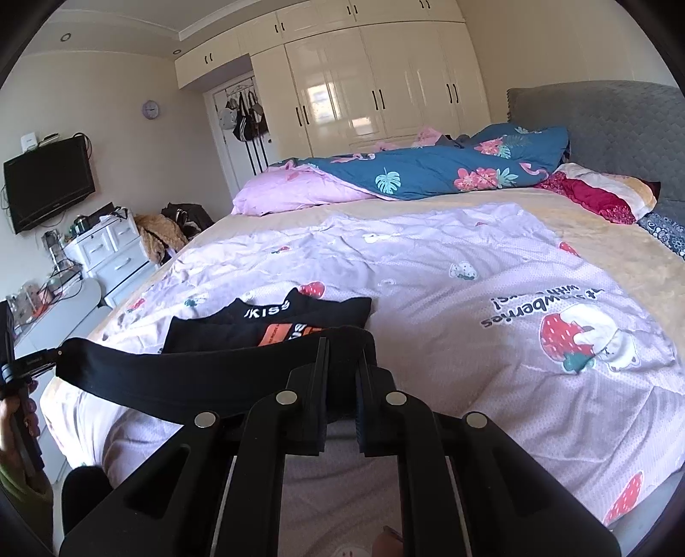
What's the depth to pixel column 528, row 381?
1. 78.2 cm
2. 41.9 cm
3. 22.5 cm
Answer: 3
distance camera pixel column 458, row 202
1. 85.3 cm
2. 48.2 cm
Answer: 1
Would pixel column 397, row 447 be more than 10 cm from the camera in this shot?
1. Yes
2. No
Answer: 2
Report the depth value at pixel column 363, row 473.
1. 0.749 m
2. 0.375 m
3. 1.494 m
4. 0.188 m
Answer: 4
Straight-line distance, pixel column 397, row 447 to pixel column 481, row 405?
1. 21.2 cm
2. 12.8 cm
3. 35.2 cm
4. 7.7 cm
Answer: 1
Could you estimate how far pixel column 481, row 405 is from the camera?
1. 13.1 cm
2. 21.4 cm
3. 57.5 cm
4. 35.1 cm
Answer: 2
